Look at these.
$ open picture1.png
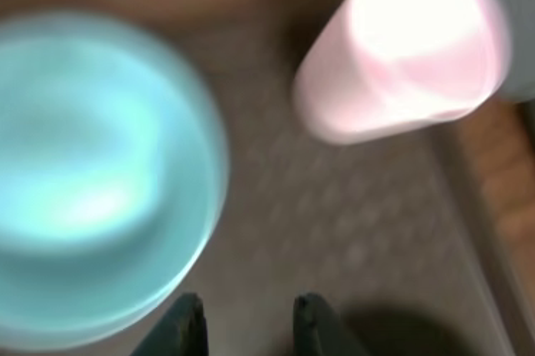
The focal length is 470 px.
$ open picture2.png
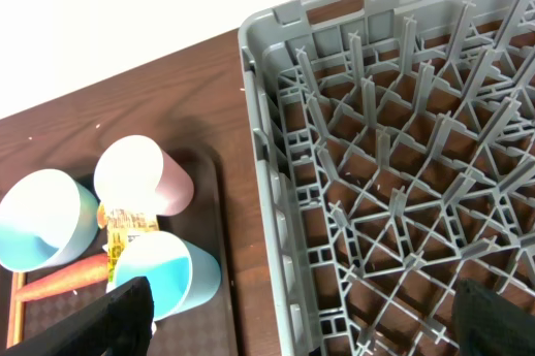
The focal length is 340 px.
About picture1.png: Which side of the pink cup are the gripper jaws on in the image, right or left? left
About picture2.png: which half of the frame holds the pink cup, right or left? left
